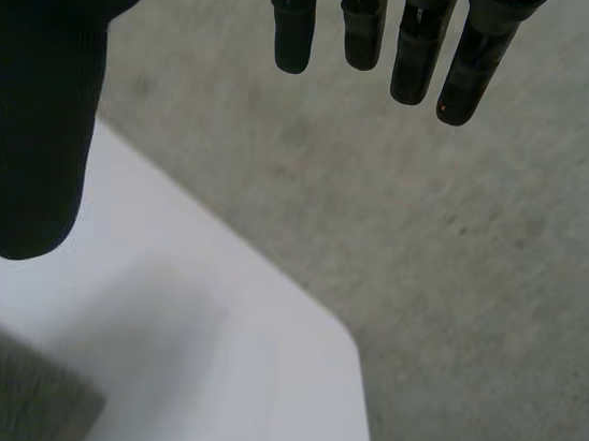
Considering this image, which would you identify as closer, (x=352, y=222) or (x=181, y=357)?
(x=181, y=357)

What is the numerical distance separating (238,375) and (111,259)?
143 millimetres

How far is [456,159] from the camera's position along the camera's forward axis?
20.83 inches

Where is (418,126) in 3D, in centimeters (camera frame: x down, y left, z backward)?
(-11.5, -15.1, -52.0)

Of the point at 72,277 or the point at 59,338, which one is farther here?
the point at 72,277

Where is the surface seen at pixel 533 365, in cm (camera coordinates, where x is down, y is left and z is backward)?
(20.8, -34.2, -61.5)

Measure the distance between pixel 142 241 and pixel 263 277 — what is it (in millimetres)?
185

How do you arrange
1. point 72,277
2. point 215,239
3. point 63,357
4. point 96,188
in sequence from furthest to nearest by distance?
point 215,239 > point 96,188 > point 72,277 > point 63,357

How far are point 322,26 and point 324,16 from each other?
1.0 centimetres

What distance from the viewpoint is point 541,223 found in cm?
54.6

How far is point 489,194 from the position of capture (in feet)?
1.77

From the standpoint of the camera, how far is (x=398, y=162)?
536 millimetres

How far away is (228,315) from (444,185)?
316 mm

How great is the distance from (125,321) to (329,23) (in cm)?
39.2

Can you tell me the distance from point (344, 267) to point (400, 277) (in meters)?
0.08

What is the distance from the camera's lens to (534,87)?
1.625ft

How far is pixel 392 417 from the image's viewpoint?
666 millimetres

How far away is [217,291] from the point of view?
431 mm

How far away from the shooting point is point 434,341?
61.4cm

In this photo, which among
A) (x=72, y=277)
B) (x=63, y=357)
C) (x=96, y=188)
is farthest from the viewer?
(x=96, y=188)

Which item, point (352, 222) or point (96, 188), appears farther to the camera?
point (352, 222)

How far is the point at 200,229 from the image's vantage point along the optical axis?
508 mm

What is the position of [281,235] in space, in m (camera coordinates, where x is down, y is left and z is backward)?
(0.020, 0.019, -0.578)
